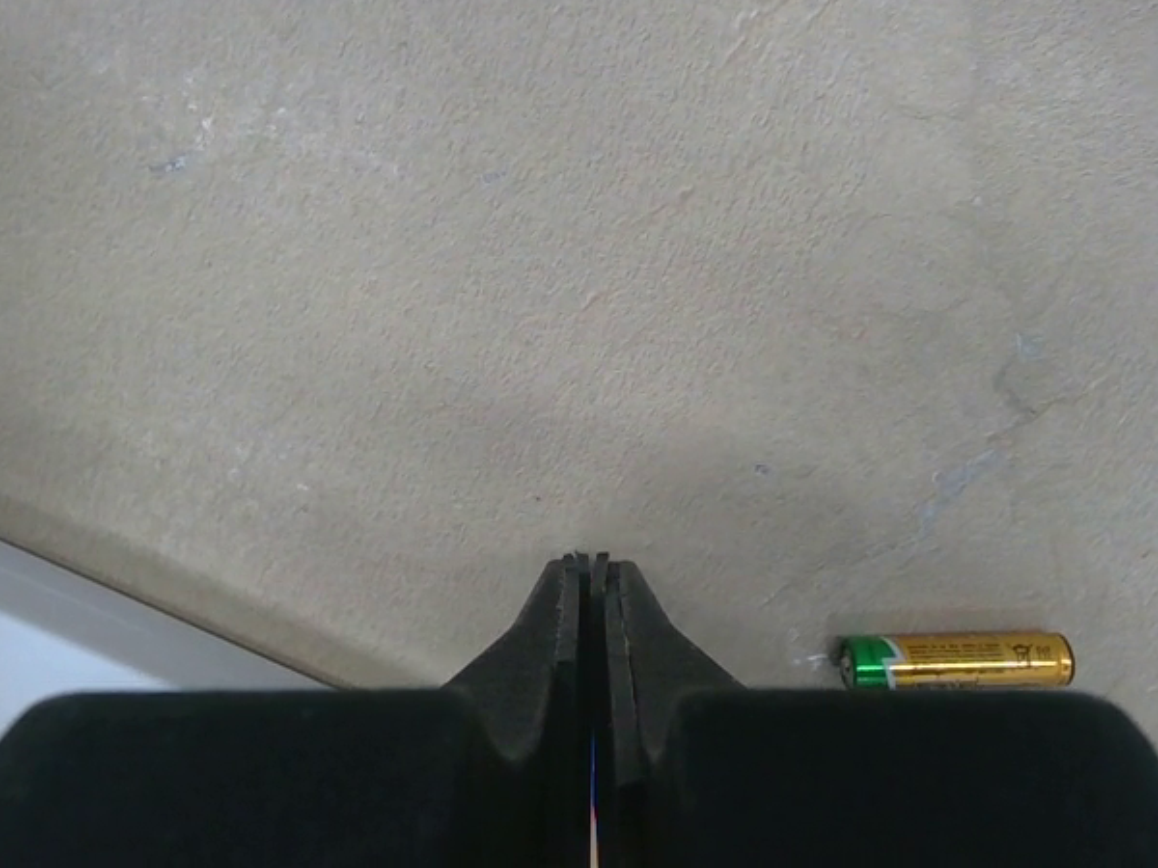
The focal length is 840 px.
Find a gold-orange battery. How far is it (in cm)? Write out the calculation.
Position in the image: (917, 660)
Edge pixels: (840, 661), (1072, 658)
Size in pixels = √((1072 - 840)² + (661 - 658)²) = 232 px
Real size ≈ 4.4 cm
Distance = focal length × real size / size in pixels = 840 × 4.4 / 232 = 15.9 cm
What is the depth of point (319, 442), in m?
0.153
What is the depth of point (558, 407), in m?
0.154
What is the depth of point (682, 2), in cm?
14.0
